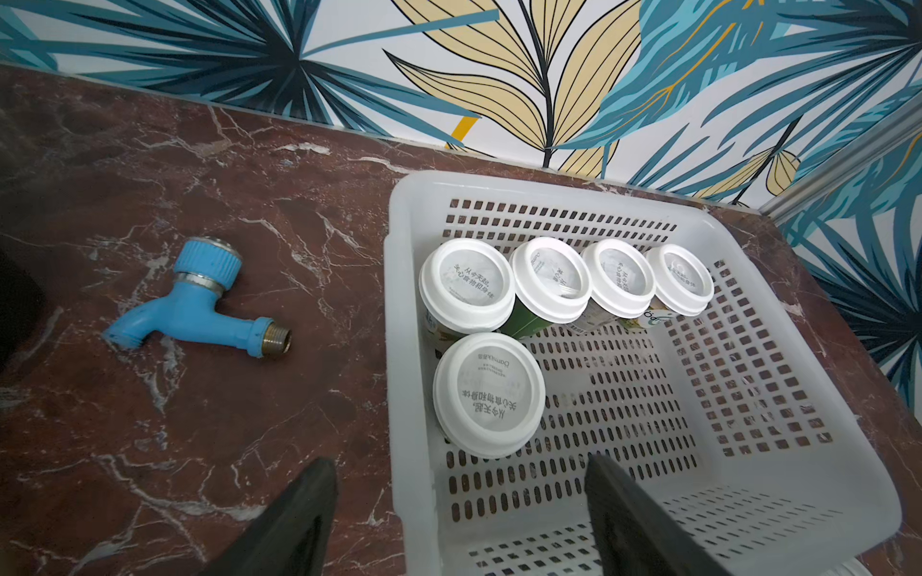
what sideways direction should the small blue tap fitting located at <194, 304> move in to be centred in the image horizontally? Right
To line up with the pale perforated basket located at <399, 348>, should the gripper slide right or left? Left
